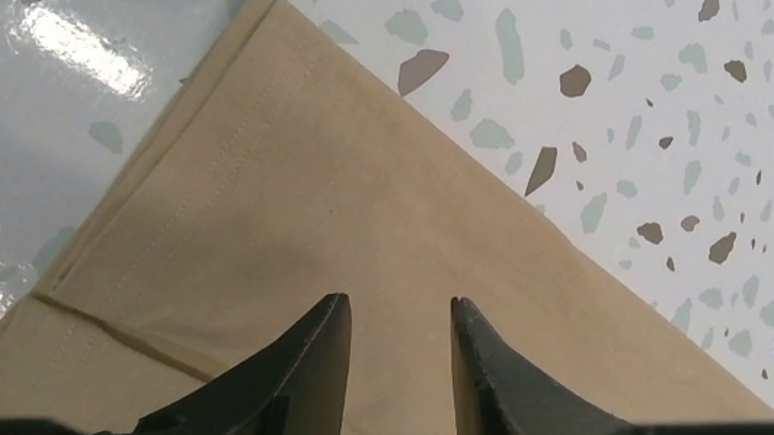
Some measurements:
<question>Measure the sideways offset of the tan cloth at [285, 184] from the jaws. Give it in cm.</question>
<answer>Approximately 4.5 cm left.</answer>
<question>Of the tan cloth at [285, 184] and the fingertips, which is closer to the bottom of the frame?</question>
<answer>The fingertips are closer to the bottom edge than the tan cloth at [285, 184].</answer>
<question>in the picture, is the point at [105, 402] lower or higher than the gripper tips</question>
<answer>The point at [105, 402] is lower in the picture.</answer>
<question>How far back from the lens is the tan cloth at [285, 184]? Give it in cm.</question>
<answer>Looks like 21.0 cm.</answer>
